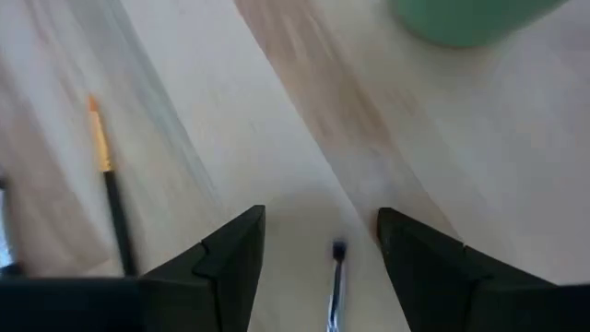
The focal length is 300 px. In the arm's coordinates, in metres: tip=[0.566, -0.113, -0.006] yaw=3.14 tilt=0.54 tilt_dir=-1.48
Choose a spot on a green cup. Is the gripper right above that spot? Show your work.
Green cup: at (459, 23)
Where the gripper would land: (324, 218)
Offset right in the image ≈ 0.048 m
Offset up in the image ≈ 0.066 m
Image right, in the arm's axes = (cos(yaw), sin(yaw)) = (cos(3.14), sin(3.14)) = (-1.000, 0.002)
Image up, in the arm's axes = (-sin(yaw), cos(yaw)) = (-0.002, -1.000)
Move = offset right * image right + offset up * image up = 0.048 * (-1.000, 0.002) + 0.066 * (-0.002, -1.000) = (-0.048, -0.066) m
Goal = tip + move = (0.566, -0.113) + (-0.048, -0.066) = (0.518, -0.179) m
Length of the move = sqrt((-0.048)^2 + (-0.066)^2) = 0.082 m
Lined up (within 0.02 m)? 0.082 >= 0.02, so no
